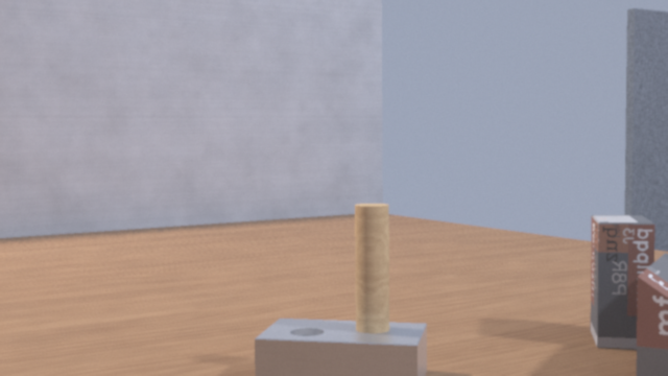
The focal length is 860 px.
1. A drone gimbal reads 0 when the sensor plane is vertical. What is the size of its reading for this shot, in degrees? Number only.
4
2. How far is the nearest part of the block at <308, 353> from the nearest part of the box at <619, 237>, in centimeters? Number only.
11.1
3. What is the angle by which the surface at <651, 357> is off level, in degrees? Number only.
90
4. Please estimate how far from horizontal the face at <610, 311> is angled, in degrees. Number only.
90
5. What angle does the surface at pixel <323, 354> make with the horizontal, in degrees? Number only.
90
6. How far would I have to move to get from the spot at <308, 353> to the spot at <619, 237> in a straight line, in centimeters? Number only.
19.6
